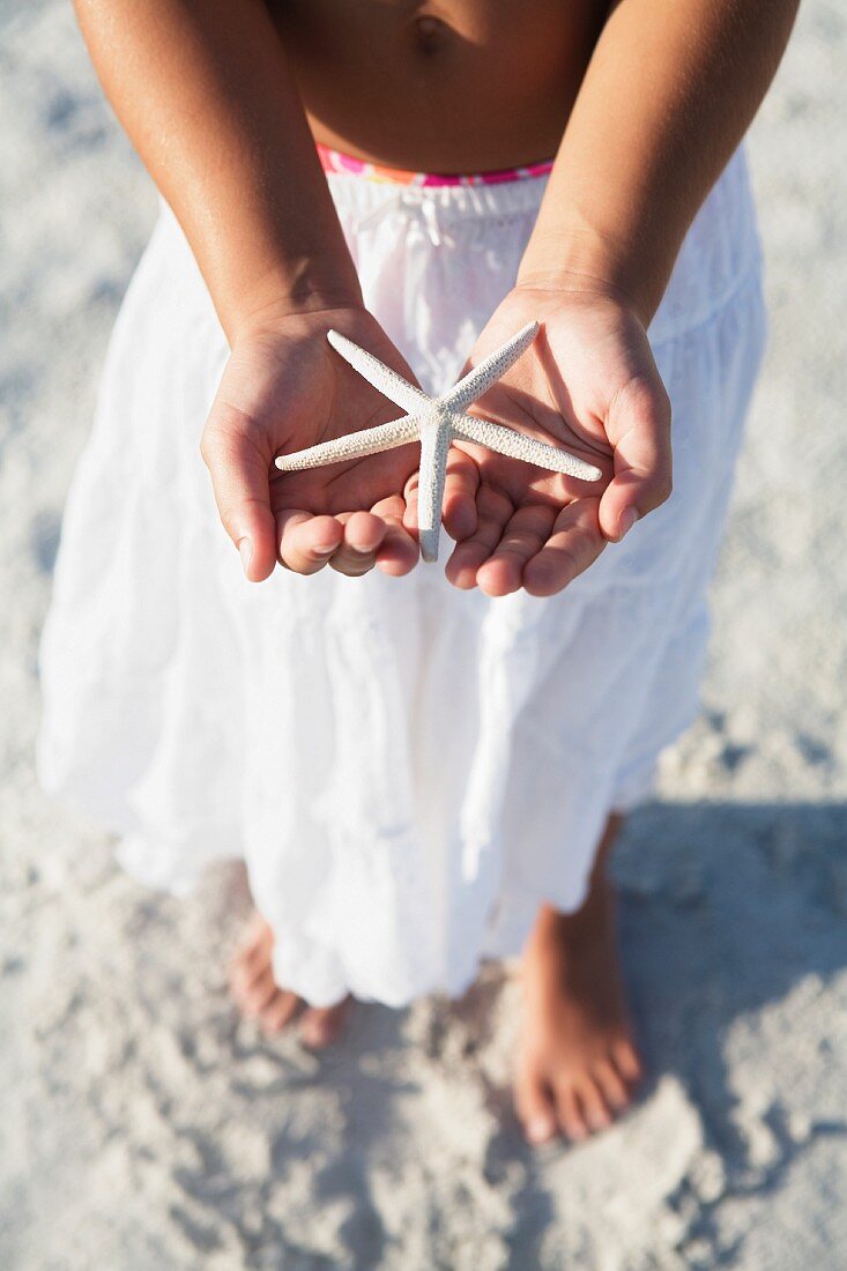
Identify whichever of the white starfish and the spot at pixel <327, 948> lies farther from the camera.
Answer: Looks like the spot at pixel <327, 948>.
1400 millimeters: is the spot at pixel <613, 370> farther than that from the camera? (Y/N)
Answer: N
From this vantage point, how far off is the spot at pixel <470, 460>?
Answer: It's roughly 777 millimeters from the lens.
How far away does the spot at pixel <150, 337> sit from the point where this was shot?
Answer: 865 millimeters or so.
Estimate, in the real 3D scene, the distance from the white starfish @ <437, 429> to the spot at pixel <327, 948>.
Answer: They're about 365 millimeters apart.
